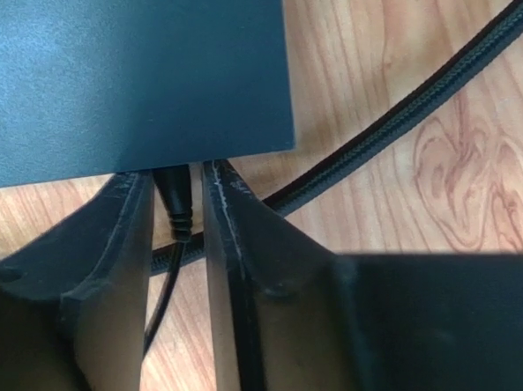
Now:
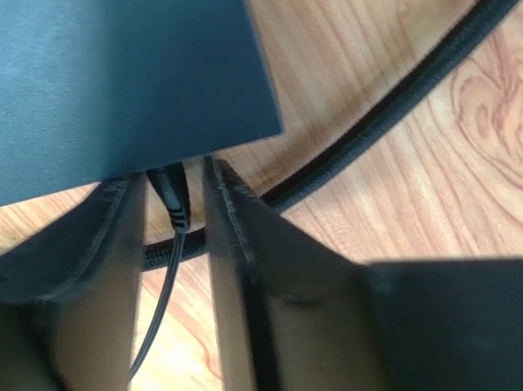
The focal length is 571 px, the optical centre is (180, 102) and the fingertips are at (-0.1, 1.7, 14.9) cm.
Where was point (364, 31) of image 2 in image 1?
[350, 73]
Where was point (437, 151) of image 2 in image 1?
[393, 204]
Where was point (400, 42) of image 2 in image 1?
[379, 90]
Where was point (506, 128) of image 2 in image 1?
[456, 192]
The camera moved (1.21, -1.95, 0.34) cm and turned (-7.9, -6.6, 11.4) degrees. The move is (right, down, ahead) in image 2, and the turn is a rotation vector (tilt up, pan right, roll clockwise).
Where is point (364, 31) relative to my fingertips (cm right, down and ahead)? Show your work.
In image 1: (350, 73)
Lens distortion: small
Corrected for the turn = (350, 73) rotated by (7.9, 6.6, -11.4) degrees = (411, -52)
Shift in y = -52 - 31 = -83 px
Pixels from centre = -52 - 102 = -154 px
Depth = (focal length * move down - pixels from centre * move ahead) / shift = (571 * (-1.95) - (-154) * 0.34) / (-83) = (-1113.45 - (-52.36)) / (-83) = -1061.09 / (-83) = 12.8 cm
Right of the camera = (x - centre x) * depth / focal length = (364 - 180) * 12.8 / 571 = 4.1 cm
Down from the camera = (y - centre y) * depth / focal length = (31 - 102) * 12.8 / 571 = -1.6 cm
From the fingertips = (right, down, depth) - fingertips = (4.1, -1.6, 12.8) - (-0.1, 1.7, 14.9) = (4.2, -3.3, -2.1) cm
Between the fingers? no
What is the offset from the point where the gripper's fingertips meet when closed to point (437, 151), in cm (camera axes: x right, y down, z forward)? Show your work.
In image 1: (393, 204)
Lens distortion: small
Corrected for the turn = (393, 204) rotated by (7.9, 6.6, -11.4) degrees = (478, 75)
Shift in y = 75 - 151 = -76 px
Pixels from centre = 75 - 102 = -27 px
Depth = (focal length * move down - pixels from centre * move ahead) / shift = (571 * (-1.95) - (-27) * 0.34) / (-76) = (-1113.45 - (-9.18)) / (-76) = -1104.27 / (-76) = 14.5 cm
Right of the camera = (x - centre x) * depth / focal length = (437 - 180) * 14.5 / 571 = 6.5 cm
Down from the camera = (y - centre y) * depth / focal length = (151 - 102) * 14.5 / 571 = 1.2 cm
From the fingertips = (right, down, depth) - fingertips = (6.5, 1.2, 14.5) - (-0.1, 1.7, 14.9) = (6.6, -0.5, -0.4) cm
Between the fingers? no
